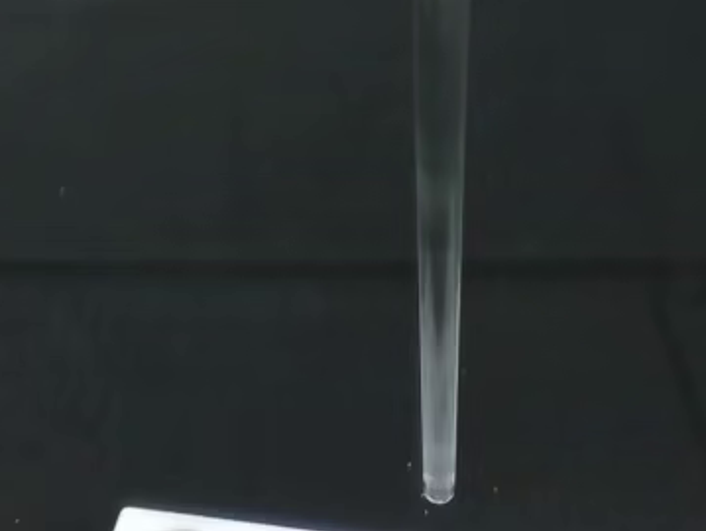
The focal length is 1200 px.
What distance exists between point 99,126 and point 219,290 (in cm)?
16.4

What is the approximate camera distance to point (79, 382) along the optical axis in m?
0.531

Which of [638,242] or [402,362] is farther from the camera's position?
[638,242]

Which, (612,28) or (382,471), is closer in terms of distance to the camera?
(382,471)

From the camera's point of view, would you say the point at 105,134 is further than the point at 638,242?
Yes

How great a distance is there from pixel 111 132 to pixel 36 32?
0.134 m

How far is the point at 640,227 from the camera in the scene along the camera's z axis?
613 mm

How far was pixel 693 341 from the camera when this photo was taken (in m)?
0.552

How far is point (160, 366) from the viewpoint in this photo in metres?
0.538

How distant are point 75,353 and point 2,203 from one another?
0.128 m

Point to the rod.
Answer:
(439, 174)

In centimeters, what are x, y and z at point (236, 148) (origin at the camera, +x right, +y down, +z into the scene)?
(-6.5, -6.6, 67.0)

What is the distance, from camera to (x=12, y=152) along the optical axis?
668mm

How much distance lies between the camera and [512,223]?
616 millimetres

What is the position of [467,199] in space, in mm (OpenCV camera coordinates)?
(59, -34, 629)

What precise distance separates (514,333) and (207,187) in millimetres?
189

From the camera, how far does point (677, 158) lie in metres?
0.659

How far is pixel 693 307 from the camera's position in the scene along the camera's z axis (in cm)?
56.8
